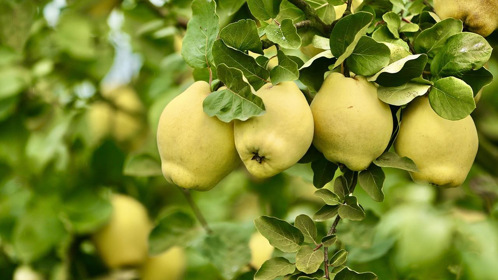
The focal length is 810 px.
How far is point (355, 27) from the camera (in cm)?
80.2
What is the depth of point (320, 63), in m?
0.85
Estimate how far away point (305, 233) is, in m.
0.83
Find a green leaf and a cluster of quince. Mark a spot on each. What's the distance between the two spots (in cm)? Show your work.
Green leaf: at (233, 97), depth ≈ 79.5 cm
Cluster of quince: at (304, 125), depth ≈ 78.3 cm
Gap across the image ≈ 7.4 cm
Depth gap = 79.5 − 78.3 = 1.2 cm
Straight-line distance = √(gap across the image² + depth gap²) = √(7.4² + 1.2²) = 7.5 cm
